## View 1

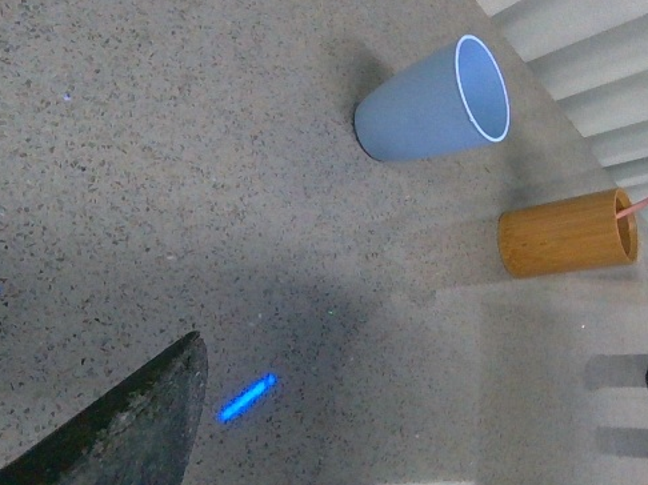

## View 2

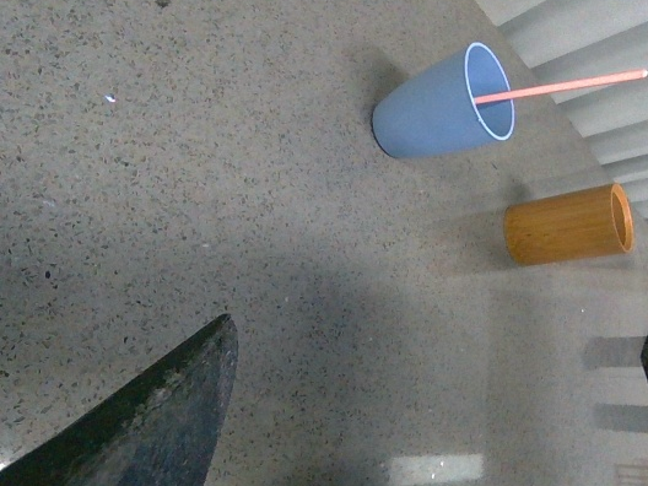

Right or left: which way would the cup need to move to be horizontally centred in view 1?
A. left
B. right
A

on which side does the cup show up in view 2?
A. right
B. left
A

